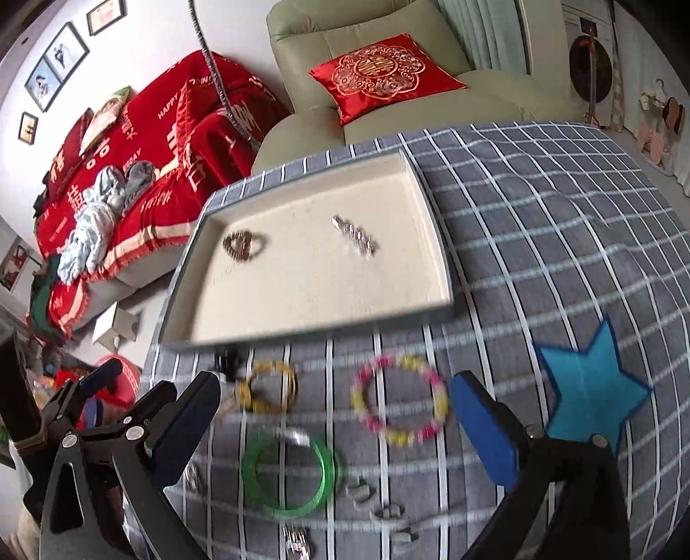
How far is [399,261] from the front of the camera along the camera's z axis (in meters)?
0.243

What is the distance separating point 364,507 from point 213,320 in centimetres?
23.9

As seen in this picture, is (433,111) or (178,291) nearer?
(178,291)

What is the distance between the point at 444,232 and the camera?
0.817ft

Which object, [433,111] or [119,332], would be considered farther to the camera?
[119,332]

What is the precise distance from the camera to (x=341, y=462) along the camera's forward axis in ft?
0.532

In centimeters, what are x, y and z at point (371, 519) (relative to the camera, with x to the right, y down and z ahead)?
(2.0, 16.0, 13.1)

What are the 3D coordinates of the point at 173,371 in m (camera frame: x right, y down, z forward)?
(-0.199, 0.104, 0.260)

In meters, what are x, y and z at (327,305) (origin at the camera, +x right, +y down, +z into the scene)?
(-0.015, 0.023, 0.239)

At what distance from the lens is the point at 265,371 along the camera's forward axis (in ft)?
0.732

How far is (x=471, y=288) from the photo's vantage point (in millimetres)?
207

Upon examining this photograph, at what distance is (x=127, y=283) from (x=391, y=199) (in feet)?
4.866

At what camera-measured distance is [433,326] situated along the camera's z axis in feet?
0.658

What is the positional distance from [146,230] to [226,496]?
43.49 inches

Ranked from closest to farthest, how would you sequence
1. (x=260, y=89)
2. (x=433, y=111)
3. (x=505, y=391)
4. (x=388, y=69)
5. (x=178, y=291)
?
(x=505, y=391)
(x=178, y=291)
(x=433, y=111)
(x=388, y=69)
(x=260, y=89)

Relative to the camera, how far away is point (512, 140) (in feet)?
0.998

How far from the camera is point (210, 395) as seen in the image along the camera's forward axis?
92 mm

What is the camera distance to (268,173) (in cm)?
43.6

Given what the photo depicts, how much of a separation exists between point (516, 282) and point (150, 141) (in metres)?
1.737

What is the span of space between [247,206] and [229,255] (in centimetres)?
7.5

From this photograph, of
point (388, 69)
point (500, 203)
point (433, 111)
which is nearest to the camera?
point (500, 203)

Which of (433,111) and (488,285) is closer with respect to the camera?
(488,285)

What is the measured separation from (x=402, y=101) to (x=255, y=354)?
0.779 metres
